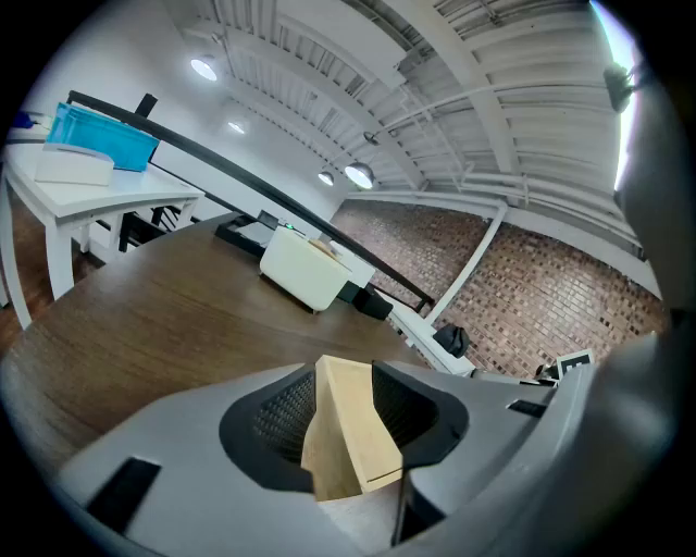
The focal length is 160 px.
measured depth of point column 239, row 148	12.9 feet
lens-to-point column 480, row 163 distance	5.7 feet
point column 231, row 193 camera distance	13.8 feet
